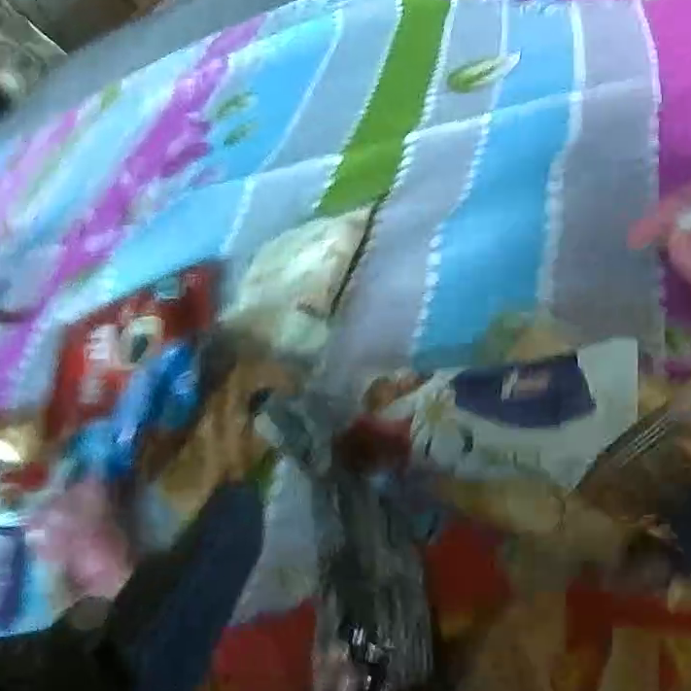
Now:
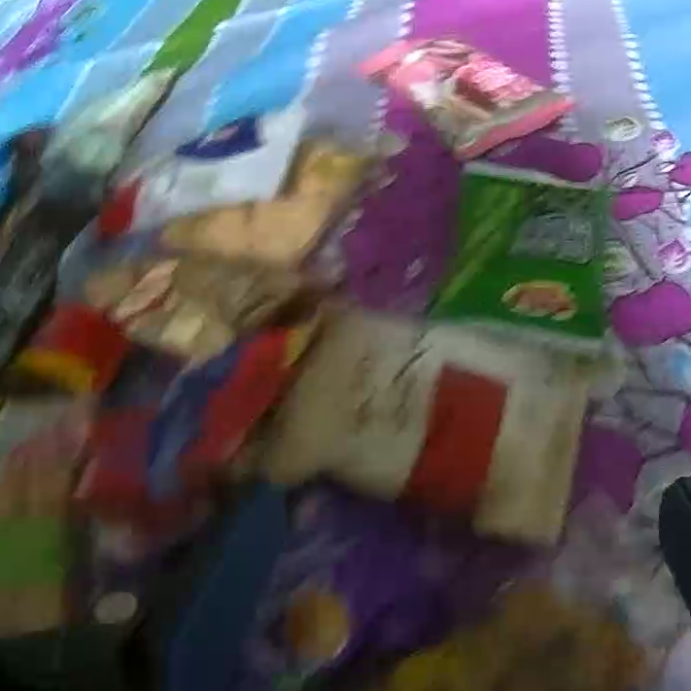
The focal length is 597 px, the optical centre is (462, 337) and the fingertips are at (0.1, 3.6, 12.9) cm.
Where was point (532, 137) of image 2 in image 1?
out of view
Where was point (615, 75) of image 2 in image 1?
out of view
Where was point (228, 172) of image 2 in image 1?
[557, 449]
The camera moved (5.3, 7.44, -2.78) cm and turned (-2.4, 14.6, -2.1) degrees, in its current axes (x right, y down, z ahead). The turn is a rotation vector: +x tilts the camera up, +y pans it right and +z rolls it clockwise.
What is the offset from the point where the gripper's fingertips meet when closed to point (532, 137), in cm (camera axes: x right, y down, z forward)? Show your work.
In image 1: out of view, so can't triangulate
Depth ≈ 21.8 cm
Right of the camera ≈ 2.6 cm
Down from the camera ≈ -7.6 cm
Offset = (right, down, depth) − fingertips = (2.6, -7.6, 21.8) − (0.1, 3.6, 12.9) = (2.5, -11.2, 8.9) cm
Between the fingers? no
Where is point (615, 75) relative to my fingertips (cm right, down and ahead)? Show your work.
In image 1: out of view, so can't triangulate
Depth ≈ 24.5 cm
Right of the camera ≈ 6.9 cm
Down from the camera ≈ -11.9 cm
Offset = (right, down, depth) − fingertips = (6.9, -11.9, 24.5) − (0.1, 3.6, 12.9) = (6.8, -15.5, 11.6) cm
Between the fingers? no
